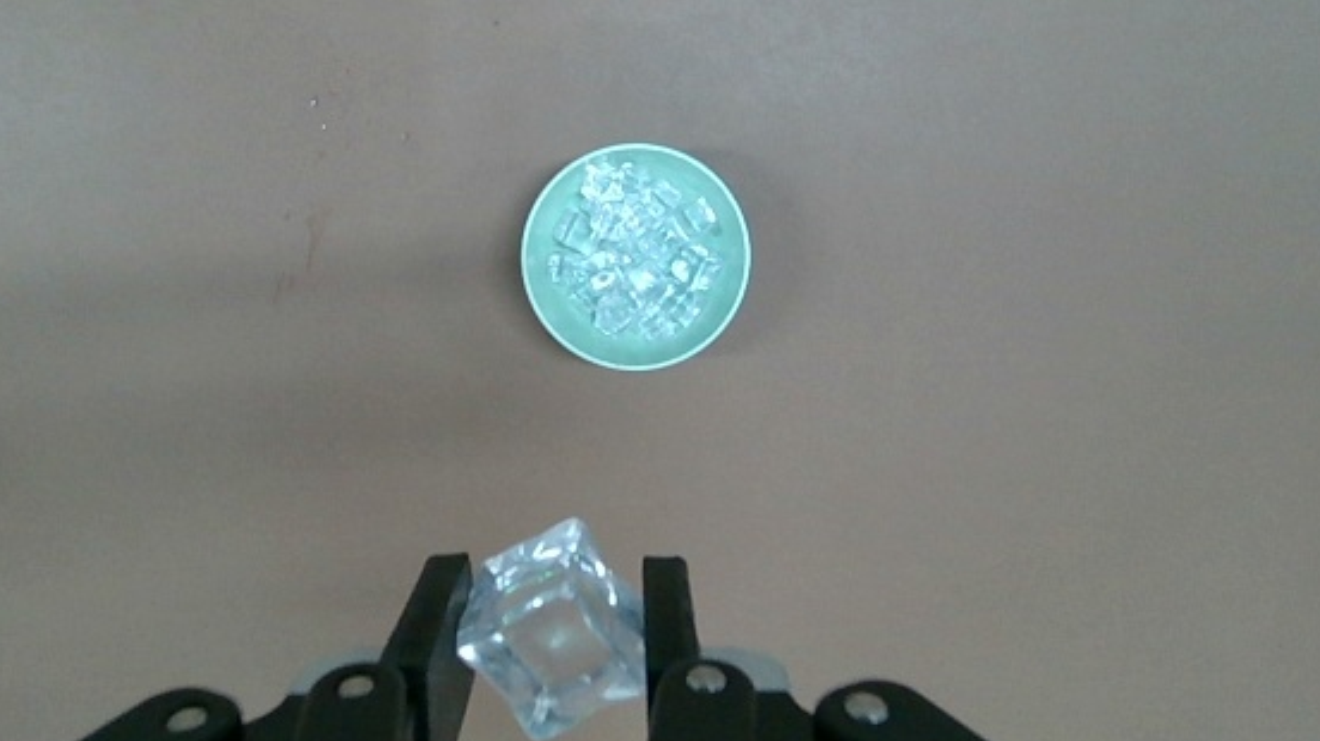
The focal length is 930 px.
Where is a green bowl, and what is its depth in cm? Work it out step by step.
Location: (558, 311)
Edges: (522, 256), (749, 256)
Apparent size = 749 - 522 = 227 px
Physical size: about 13.7 cm
Depth = focal length * physical size / apparent size = 930 * 13.7 / 227 = 56.1 cm
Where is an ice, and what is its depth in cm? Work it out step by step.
Location: (548, 634)
Edges: (511, 550), (592, 713)
Apparent size = sqrt((592 - 511)^2 + (713 - 550)^2) = 182 px
Physical size: about 3.6 cm
Depth = focal length * physical size / apparent size = 930 * 3.6 / 182 = 18.4 cm
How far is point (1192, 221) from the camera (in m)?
0.593
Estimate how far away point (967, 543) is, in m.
0.625
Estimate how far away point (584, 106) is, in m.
0.583
